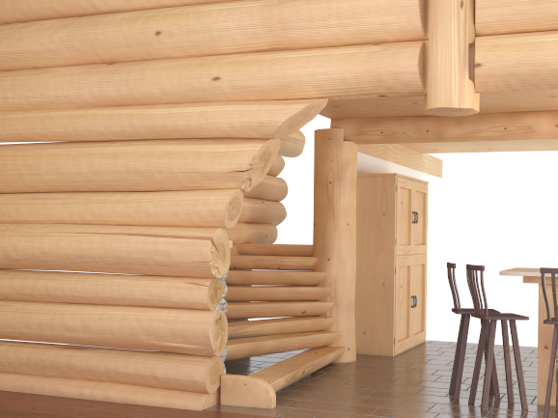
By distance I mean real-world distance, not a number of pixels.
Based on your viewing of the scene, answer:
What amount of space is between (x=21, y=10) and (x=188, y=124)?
7.57 ft

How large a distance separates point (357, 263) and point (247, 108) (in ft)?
14.4

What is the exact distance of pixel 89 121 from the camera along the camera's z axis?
8.21 m

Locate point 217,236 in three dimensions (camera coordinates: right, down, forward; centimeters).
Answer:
(-55, 24, 773)

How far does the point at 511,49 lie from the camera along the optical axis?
6.65 metres

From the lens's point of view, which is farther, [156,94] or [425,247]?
[425,247]

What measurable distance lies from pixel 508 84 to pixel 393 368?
4493 millimetres

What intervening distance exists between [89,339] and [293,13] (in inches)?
140

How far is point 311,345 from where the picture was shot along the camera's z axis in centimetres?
999

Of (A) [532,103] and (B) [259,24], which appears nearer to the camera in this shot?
(B) [259,24]

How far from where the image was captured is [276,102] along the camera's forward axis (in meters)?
7.50

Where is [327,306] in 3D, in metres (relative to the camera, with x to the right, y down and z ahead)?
(0.60, 1.21, 10.56)

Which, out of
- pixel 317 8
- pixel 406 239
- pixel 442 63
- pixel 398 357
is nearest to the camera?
pixel 442 63

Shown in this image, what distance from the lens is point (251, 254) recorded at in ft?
36.5

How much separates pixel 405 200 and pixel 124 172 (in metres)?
4.97

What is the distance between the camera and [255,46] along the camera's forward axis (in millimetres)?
7625

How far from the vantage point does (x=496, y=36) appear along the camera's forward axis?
6.80 meters

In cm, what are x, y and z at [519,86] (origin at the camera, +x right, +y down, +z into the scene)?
(189, -96, 674)

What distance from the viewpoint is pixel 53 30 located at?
836cm

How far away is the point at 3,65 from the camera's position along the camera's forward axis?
8.71 m

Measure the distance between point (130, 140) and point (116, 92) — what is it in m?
0.48

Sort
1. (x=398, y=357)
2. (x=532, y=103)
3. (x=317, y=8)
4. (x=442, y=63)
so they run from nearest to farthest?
1. (x=442, y=63)
2. (x=317, y=8)
3. (x=532, y=103)
4. (x=398, y=357)

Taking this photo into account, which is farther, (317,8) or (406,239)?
(406,239)
